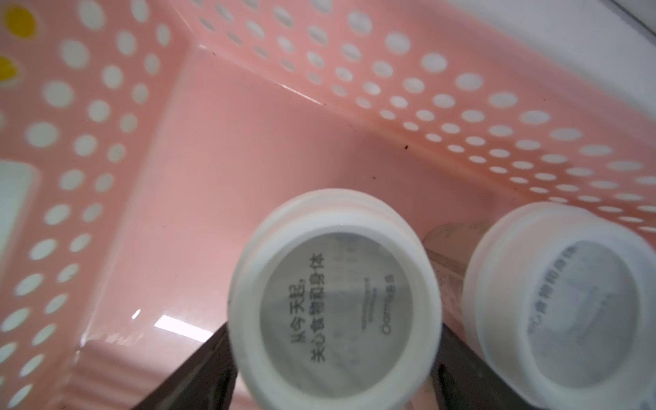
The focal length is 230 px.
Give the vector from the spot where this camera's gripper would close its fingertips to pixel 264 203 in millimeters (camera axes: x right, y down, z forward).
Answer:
(-40, -51, 48)

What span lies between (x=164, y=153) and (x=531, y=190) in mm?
223

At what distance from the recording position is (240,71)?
140mm

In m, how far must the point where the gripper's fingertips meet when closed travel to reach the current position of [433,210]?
0.104

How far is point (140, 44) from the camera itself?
10.7 cm

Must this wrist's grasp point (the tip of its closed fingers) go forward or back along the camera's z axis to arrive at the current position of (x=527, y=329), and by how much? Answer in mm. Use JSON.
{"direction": "back", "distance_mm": 19}

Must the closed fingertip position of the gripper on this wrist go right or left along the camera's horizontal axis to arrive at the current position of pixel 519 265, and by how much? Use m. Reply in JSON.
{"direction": "right", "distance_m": 0.064}

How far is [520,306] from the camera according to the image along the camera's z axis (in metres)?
0.075

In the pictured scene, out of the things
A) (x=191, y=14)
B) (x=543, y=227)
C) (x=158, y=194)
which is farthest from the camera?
(x=158, y=194)

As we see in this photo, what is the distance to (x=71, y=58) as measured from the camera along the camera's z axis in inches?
3.36

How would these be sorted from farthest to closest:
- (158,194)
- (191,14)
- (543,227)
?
(158,194) → (191,14) → (543,227)

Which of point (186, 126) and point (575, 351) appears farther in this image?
point (186, 126)

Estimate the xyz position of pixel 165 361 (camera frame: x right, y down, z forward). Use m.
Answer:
(-0.098, 0.089, 0.139)

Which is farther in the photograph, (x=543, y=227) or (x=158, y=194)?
(x=158, y=194)

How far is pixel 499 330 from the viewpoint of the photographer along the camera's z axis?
0.079m

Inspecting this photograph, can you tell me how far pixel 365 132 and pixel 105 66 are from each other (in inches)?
5.12

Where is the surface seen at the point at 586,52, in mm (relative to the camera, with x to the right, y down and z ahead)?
(195, -106, 172)

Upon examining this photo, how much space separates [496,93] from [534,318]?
0.078m

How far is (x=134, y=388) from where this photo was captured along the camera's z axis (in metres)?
0.138

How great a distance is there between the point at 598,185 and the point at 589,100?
0.059m

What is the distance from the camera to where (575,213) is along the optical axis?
0.082m

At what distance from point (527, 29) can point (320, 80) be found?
0.541ft

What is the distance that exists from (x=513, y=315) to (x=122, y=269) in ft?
0.631

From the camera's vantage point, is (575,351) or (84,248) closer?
(575,351)

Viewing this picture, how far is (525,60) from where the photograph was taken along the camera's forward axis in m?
0.074

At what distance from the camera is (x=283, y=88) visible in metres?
0.142

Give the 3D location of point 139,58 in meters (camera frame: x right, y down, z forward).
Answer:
(-0.089, -0.064, 0.109)
